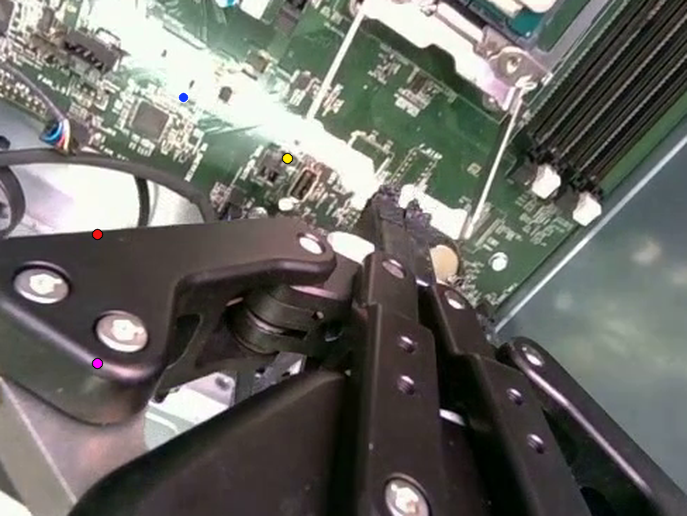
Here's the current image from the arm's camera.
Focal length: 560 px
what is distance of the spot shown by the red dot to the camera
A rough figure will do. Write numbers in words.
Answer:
eighty-four millimetres
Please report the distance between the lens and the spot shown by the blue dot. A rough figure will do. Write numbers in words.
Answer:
two hundred millimetres
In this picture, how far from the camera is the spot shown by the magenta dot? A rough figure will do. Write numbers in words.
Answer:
sixty-five millimetres
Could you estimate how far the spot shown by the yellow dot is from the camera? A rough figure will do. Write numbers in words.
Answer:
two hundred eleven millimetres
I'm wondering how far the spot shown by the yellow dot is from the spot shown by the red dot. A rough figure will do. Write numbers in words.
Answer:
one hundred thirty-two millimetres
